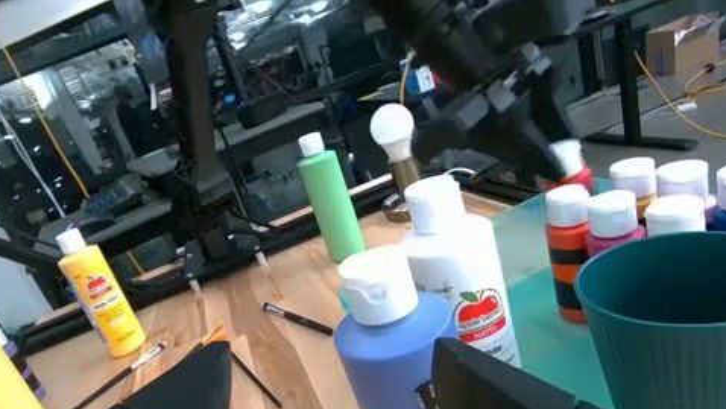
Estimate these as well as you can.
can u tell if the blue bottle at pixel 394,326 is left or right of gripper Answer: Right.
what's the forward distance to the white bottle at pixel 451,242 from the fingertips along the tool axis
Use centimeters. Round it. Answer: 14 centimeters.
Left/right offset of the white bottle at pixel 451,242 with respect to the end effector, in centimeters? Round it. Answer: Right 7 centimeters.
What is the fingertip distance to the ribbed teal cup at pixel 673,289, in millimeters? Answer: 229 millimeters.
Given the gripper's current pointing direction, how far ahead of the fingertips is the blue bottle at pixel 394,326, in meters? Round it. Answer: 0.08 meters.
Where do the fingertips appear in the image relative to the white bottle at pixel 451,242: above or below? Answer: Below.
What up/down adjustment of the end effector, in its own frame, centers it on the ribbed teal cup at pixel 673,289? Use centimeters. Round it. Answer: Down 4 centimeters.
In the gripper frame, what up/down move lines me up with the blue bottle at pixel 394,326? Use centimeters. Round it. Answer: Down 3 centimeters.
